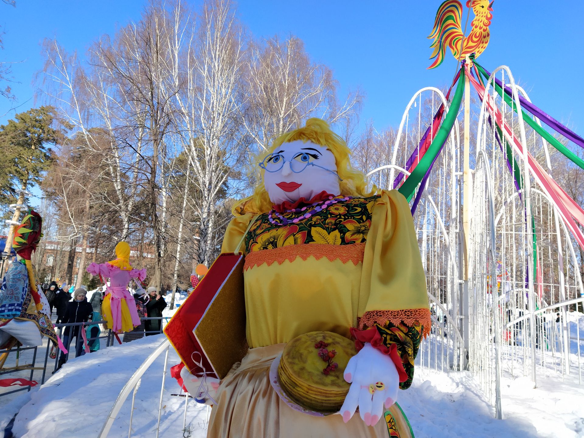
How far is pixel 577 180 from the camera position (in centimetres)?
1441

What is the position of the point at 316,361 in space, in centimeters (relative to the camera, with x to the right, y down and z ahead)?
(8, 47, 125)

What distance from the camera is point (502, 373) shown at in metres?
5.08

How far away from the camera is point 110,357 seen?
542 cm

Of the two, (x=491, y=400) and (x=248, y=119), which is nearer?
(x=491, y=400)

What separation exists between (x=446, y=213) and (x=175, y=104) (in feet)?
35.2

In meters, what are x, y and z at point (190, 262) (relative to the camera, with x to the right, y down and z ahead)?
(-6.92, 2.97, 25.73)

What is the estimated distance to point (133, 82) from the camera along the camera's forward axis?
1017 centimetres

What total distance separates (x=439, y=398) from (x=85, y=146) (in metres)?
14.7

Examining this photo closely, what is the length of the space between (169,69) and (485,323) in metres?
14.0

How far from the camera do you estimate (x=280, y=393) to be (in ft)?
4.22

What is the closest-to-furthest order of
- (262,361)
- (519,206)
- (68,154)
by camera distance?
(262,361) < (519,206) < (68,154)

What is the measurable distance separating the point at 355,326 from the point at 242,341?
23.2 inches

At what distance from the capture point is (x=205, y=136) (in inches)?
557

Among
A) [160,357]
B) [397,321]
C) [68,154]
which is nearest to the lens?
[397,321]

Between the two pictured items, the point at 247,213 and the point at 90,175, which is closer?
the point at 247,213

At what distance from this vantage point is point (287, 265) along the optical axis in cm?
155

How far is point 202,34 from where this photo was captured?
1433 centimetres

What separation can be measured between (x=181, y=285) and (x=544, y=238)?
77.6 ft

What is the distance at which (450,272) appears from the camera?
5.97 metres

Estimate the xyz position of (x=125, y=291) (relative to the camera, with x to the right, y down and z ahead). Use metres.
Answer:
(-3.34, 1.45, 7.59)

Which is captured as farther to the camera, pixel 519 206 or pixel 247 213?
pixel 519 206

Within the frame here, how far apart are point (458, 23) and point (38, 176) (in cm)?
2400
